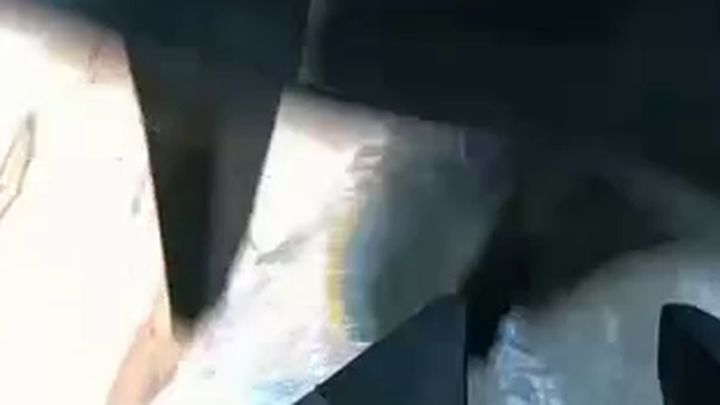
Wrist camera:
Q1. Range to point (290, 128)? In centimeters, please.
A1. The depth is 26.5 centimeters.

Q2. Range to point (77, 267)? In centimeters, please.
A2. The depth is 21.8 centimeters.

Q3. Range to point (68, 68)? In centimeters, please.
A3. The depth is 27.4 centimeters.

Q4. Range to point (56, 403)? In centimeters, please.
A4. The depth is 19.0 centimeters.

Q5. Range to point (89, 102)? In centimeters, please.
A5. The depth is 26.3 centimeters.

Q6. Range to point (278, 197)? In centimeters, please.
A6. The depth is 24.2 centimeters.

